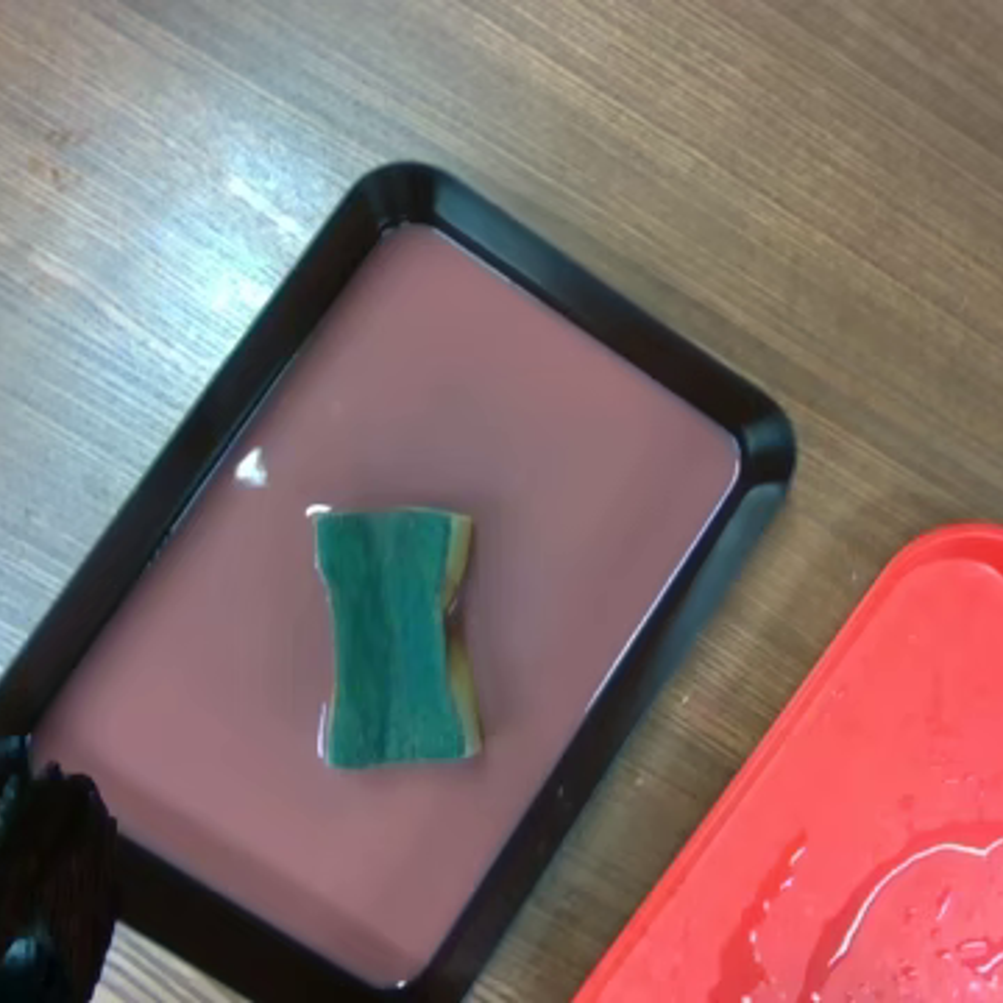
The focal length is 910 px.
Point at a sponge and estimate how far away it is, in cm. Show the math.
Position in the image: (391, 555)
Endpoints: (390, 512), (403, 762)
Apparent size = sqrt((403 - 390)**2 + (762 - 512)**2) = 250 px
Physical size ~ 9.1 cm
Distance = focal length * physical size / apparent size = 910 * 9.1 / 250 = 33.1 cm
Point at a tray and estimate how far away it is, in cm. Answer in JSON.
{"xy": [831, 895], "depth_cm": 36.0}
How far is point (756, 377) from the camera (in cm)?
37.2
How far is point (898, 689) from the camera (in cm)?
36.7
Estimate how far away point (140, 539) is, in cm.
32.4
